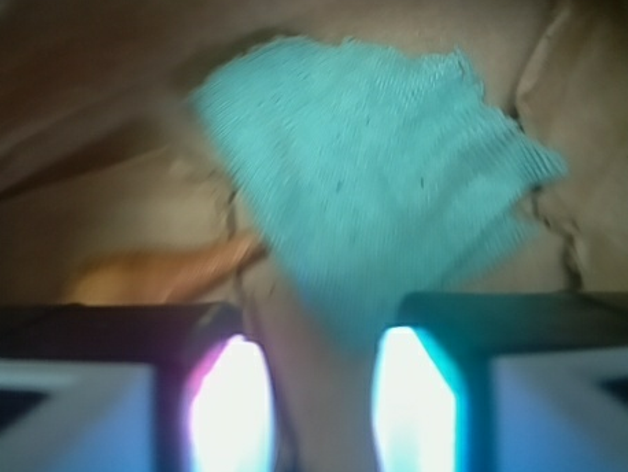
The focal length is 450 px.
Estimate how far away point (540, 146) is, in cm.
14.3
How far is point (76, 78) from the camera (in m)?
0.136
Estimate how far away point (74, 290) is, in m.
0.151
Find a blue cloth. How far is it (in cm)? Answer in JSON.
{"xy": [379, 174], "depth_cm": 14.4}
